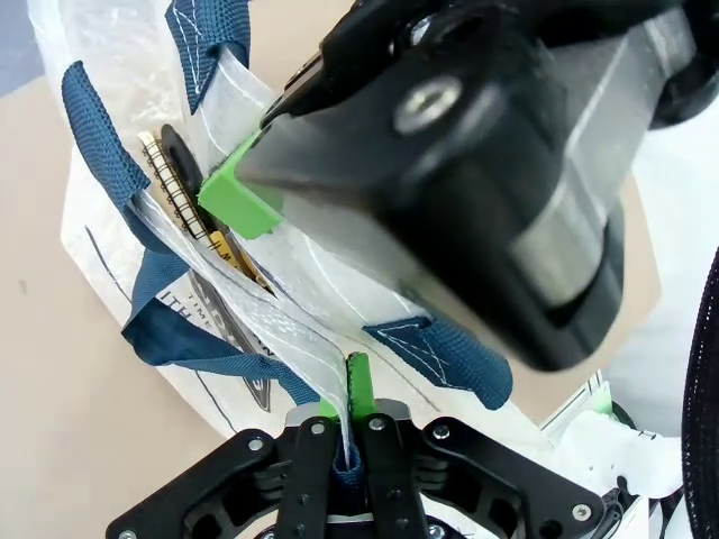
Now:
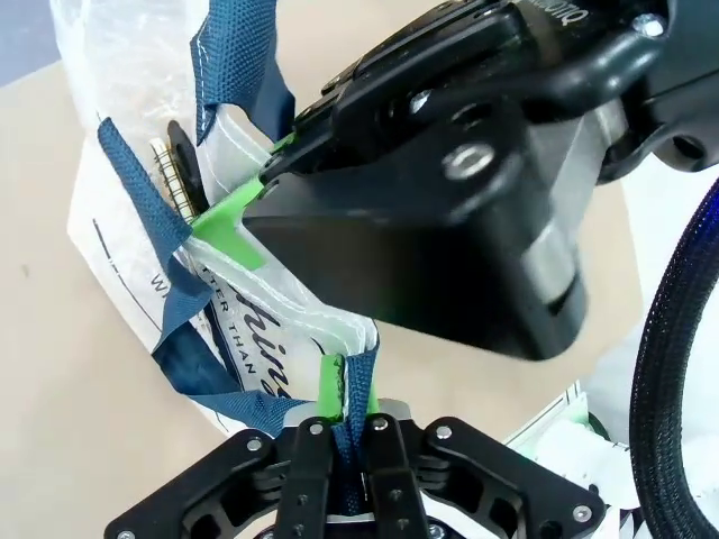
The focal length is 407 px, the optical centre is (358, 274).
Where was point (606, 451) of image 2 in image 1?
[632, 441]
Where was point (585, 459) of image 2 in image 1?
[612, 450]
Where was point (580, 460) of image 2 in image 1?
[607, 451]
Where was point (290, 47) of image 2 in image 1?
[280, 43]
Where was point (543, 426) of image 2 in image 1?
[566, 418]
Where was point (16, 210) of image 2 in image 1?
[11, 224]
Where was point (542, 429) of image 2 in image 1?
[565, 422]
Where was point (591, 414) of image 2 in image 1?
[615, 403]
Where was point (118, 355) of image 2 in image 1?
[120, 366]
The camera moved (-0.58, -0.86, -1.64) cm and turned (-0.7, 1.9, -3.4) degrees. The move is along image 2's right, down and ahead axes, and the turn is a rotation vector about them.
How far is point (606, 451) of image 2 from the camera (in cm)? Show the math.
Match in image 1: (632, 441)
Lens distortion: too large to triangulate
Depth by eye ≈ 60.3 cm
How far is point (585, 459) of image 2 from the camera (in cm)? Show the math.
Match in image 1: (612, 450)
Lens distortion: too large to triangulate
Depth by eye ≈ 61.2 cm
